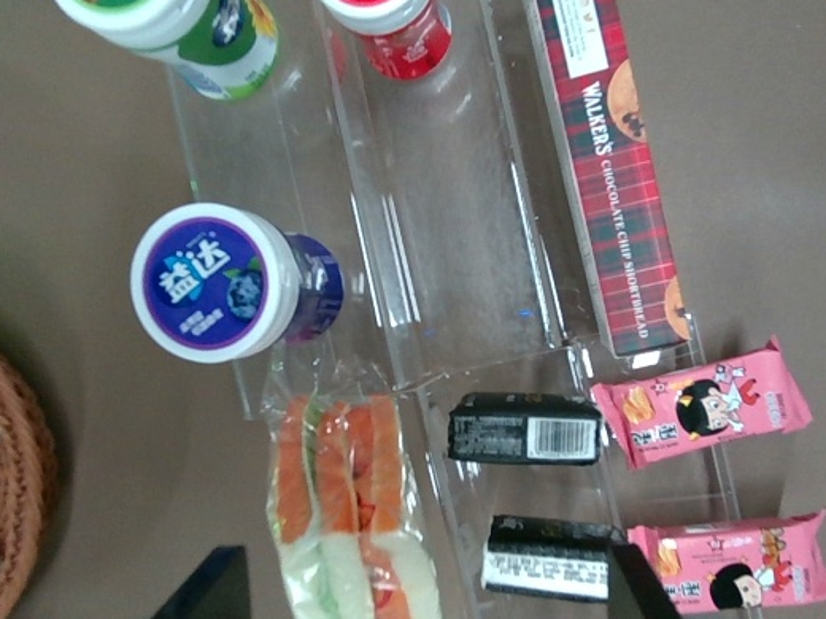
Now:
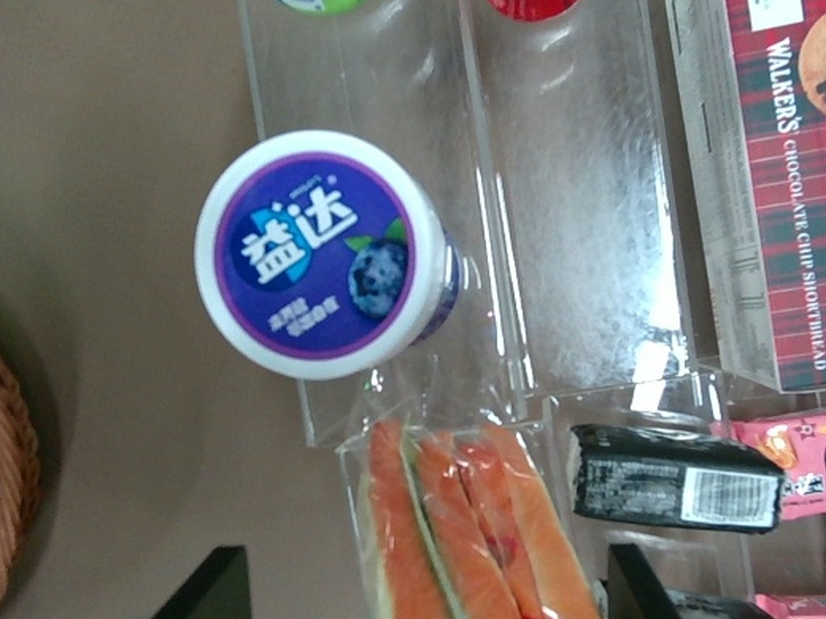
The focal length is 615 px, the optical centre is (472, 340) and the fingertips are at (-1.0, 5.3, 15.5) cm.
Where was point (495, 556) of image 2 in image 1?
[351, 473]
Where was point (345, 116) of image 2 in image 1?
[255, 172]
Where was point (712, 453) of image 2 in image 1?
[548, 405]
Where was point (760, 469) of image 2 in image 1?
[583, 415]
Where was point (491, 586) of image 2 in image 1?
[340, 487]
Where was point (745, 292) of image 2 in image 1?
[590, 281]
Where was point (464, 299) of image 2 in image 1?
[350, 301]
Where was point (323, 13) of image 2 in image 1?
[230, 99]
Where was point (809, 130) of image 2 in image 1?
[620, 152]
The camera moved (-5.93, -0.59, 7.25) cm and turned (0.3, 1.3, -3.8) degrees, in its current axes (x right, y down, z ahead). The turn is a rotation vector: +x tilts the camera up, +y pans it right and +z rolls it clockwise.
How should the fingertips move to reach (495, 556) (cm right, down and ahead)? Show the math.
Match in image 1: (351, 473)
Lens distortion: small
With the camera's turn undone = (351, 473) rotated by (-0.3, -1.3, 3.8) degrees = (328, 468)
Shift in x = 328 - 495 = -167 px
Pixels from centre = 328 - 472 = -144 px
Depth = (focal length * move right - pixels from centre * move ahead) / shift = (615 * (-5.93) - (-144) * 7.25) / (-167) = (-3646.95 - (-1044)) / (-167) = -2602.95 / (-167) = 15.6 cm
Right of the camera = (x - centre x) * depth / focal length = (495 - 472) * 15.6 / 615 = 0.6 cm
Down from the camera = (y - centre y) * depth / focal length = (556 - 340) * 15.6 / 615 = 5.5 cm
Offset = (right, down, depth) - fingertips = (0.6, 5.5, 15.6) - (-1.0, 5.3, 15.5) = (1.6, 0.2, 0.1) cm
Between the fingers? yes
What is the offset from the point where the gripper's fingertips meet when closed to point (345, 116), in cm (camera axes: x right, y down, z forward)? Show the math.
Match in image 1: (255, 172)
Lens distortion: small
With the camera's turn undone = (255, 172) rotated by (-0.3, -1.3, 3.8) degrees = (251, 160)
Shift in x = 251 - 345 = -94 px
Pixels from centre = 251 - 472 = -221 px
Depth = (focal length * move right - pixels from centre * move ahead) / shift = (615 * (-5.93) - (-221) * 7.25) / (-94) = (-3646.95 - (-1602.25)) / (-94) = -2044.7 / (-94) = 21.8 cm
Right of the camera = (x - centre x) * depth / focal length = (345 - 472) * 21.8 / 615 = -4.5 cm
Down from the camera = (y - centre y) * depth / focal length = (116 - 340) * 21.8 / 615 = -7.9 cm
Offset = (right, down, depth) - fingertips = (-4.5, -7.9, 21.8) - (-1.0, 5.3, 15.5) = (-3.5, -13.2, 6.3) cm
Between the fingers? no
